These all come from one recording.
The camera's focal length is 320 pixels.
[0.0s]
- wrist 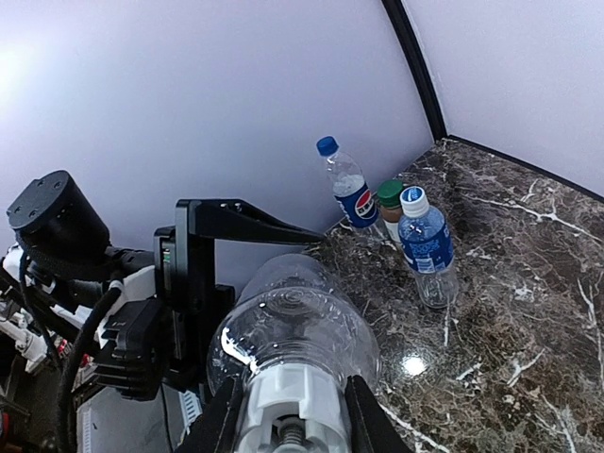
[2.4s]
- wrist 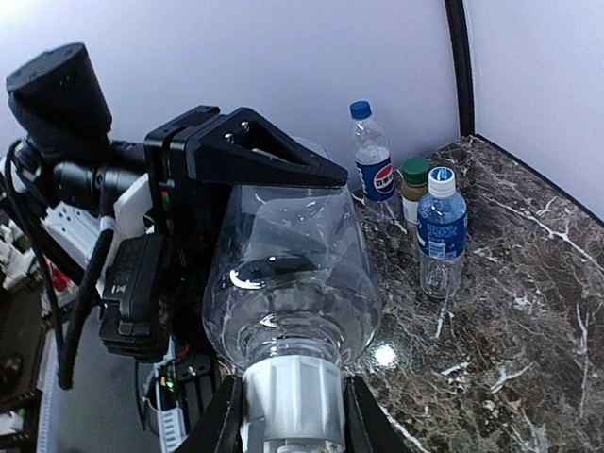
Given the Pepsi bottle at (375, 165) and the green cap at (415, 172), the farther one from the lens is the Pepsi bottle.
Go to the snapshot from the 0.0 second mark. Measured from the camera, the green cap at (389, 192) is 428 mm away.
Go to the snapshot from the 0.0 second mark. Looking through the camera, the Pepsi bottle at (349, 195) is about 519 mm away.
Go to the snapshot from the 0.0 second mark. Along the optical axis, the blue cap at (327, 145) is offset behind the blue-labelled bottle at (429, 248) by 116 mm.
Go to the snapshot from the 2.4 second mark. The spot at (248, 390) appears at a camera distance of 83 mm.
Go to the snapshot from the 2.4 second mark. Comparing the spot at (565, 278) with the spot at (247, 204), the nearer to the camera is the spot at (247, 204).
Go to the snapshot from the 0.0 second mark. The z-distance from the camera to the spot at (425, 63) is 641 mm.
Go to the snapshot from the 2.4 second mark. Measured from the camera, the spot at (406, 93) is 636 mm away.
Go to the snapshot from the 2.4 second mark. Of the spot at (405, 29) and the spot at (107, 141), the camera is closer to the spot at (107, 141).
